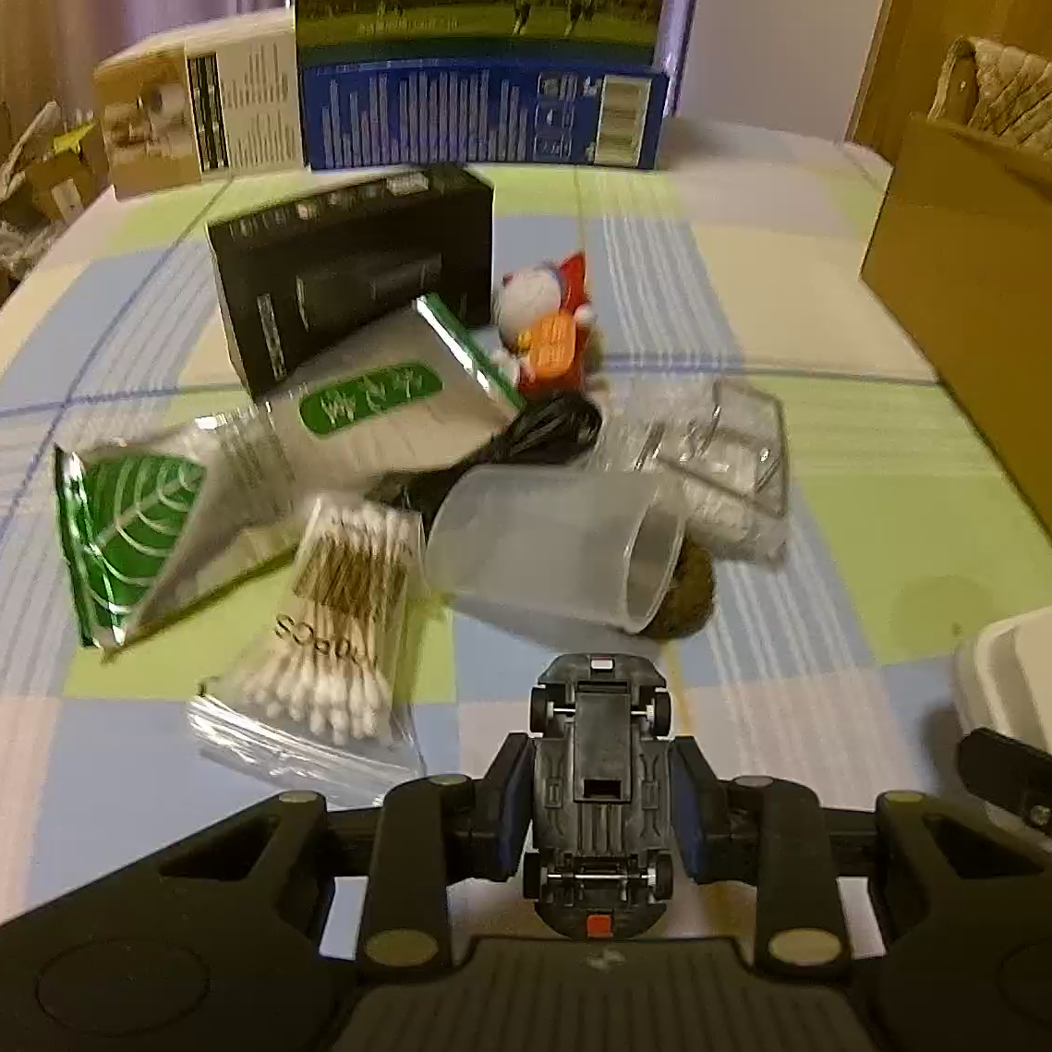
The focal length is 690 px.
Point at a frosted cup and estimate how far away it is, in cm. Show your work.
Position in the image: (533, 538)
Edges: (439, 509), (676, 559)
Span in the image = √((676 - 439)² + (559 - 509)²) = 242 px
True span ≈ 7.9 cm
Distance from the camera = focal length × true span / span in the image = 690 × 7.9 / 242 = 22.5 cm
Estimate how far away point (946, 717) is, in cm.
22.6
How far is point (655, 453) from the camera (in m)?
0.262
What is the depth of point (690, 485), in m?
0.242
